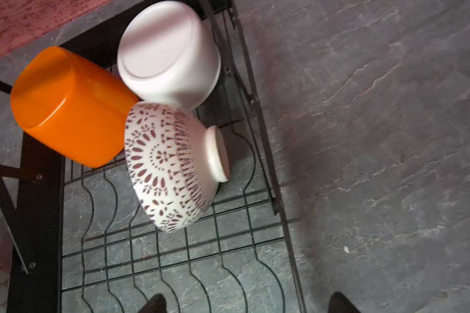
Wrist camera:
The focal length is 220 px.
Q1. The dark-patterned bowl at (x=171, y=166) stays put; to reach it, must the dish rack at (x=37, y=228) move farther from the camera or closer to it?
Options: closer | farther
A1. closer

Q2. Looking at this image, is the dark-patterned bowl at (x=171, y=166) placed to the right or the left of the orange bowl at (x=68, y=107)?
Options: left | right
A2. right

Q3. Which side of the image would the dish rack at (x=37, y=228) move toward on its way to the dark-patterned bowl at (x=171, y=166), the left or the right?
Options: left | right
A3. right

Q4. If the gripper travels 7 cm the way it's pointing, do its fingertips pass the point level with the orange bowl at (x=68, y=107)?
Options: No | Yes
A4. No

